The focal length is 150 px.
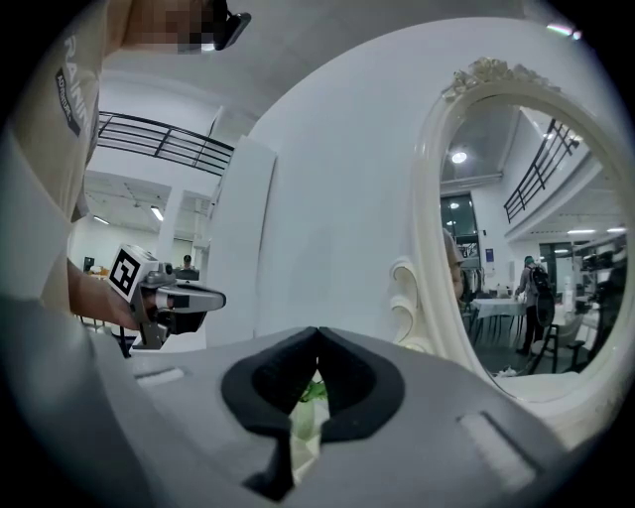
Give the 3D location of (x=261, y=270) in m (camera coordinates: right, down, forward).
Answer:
(-0.290, 0.091, 0.741)

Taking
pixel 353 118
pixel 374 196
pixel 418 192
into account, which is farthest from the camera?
pixel 353 118

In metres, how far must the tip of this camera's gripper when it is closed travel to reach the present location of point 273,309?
0.567

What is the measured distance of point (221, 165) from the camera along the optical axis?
2.596 metres

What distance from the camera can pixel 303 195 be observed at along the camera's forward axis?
22.75 inches

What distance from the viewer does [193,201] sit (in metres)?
2.517

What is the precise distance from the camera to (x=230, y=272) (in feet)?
2.214

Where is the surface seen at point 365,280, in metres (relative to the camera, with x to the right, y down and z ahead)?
(0.112, 0.065, 0.341)

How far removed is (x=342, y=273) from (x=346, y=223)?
136mm

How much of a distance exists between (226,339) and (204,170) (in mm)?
3149

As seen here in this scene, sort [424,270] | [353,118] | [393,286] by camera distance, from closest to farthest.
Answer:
[424,270]
[393,286]
[353,118]

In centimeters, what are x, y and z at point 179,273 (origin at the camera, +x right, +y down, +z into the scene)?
(-172.5, 25.6, 146.3)

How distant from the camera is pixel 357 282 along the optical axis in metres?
0.356

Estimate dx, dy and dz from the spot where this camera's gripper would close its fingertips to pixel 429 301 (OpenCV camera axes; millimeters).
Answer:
(177, 21, 87)

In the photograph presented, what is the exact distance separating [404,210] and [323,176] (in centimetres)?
32.4

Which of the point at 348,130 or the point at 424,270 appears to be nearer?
the point at 424,270

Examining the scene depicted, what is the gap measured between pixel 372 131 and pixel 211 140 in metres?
3.807

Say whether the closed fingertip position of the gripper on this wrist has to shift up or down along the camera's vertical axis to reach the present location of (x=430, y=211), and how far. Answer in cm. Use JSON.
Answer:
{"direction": "up", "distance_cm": 11.9}

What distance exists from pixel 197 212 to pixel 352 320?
4027 mm

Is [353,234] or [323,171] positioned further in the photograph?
[323,171]

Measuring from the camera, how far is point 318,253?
0.465 metres

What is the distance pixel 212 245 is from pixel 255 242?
8.62 inches

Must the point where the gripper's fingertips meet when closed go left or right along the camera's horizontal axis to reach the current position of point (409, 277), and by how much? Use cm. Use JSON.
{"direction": "right", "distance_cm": 15.7}

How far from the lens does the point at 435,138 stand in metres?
0.202

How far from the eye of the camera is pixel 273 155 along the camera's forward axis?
0.868 meters

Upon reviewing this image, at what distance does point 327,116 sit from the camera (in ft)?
1.828

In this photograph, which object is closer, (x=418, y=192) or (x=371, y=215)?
(x=418, y=192)
